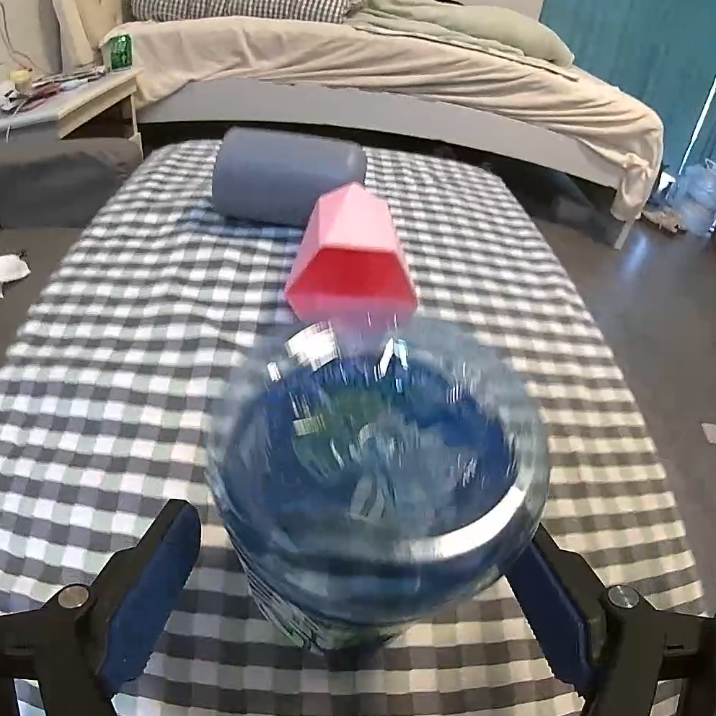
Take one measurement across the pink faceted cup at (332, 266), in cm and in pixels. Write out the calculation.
Actual span ≈ 6.0 cm
Edges: (287, 282), (400, 244)
Span in the image = √((400 − 287)² + (282 − 244)²) = 119 px
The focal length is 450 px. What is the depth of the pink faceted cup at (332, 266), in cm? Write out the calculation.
Distance from the camera = focal length × actual span / span in the image = 450 × 6.0 / 119 = 22.7 cm
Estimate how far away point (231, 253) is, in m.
0.29
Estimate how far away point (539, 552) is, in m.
0.09
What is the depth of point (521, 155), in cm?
125.8
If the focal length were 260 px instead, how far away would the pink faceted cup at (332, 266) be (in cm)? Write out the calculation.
Distance from the camera = focal length × actual span / span in the image = 260 × 6.0 / 119 = 13.1 cm
